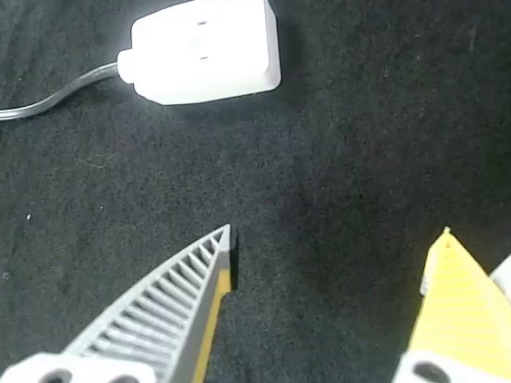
At its longest, the white two-slot outlet socket block at (201, 48) measures roughly 5.1 centimeters.
